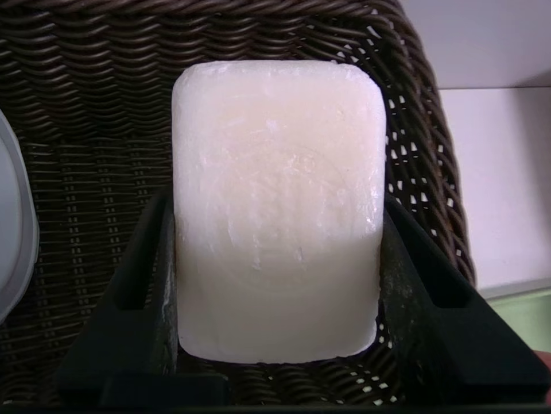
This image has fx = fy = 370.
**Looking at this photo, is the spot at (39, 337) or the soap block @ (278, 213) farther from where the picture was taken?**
spot at (39, 337)

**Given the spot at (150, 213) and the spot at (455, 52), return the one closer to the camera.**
spot at (150, 213)

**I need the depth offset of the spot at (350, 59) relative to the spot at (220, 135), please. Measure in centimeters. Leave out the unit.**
8.7

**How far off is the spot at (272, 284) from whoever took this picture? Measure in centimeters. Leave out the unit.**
10.8

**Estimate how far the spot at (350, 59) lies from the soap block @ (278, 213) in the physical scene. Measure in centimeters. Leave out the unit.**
12.0

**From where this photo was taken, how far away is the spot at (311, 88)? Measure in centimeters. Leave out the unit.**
10.5

